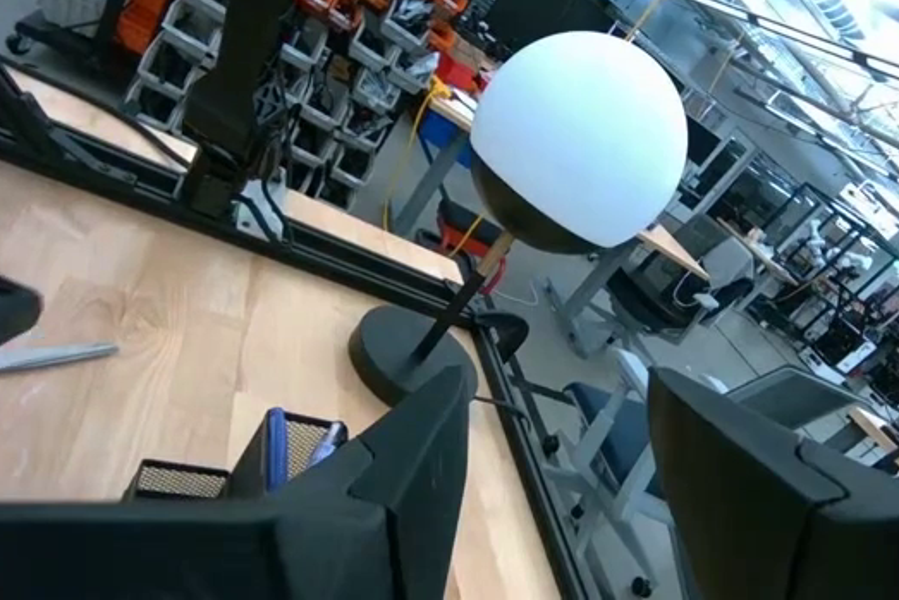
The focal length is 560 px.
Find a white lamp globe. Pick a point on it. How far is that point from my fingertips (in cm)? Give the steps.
Where the fingertips would meet: at (554, 388), depth: about 10.9 cm
White lamp globe: at (580, 141), depth: about 44.8 cm
Forward = object depth - fingertip depth = 44.8 - 10.9 = 33.9 cm
Right of the fingertips: about 5.4 cm
Down from the fingertips: about -14.2 cm
Straight-line distance = sqrt(forward^2 + right^2 + down^2) = sqrt(33.9^2 + 5.4^2 + (-14.2)^2) = 37.1 cm
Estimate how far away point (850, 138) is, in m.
5.336
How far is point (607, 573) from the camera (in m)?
1.843
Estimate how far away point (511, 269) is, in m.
3.497
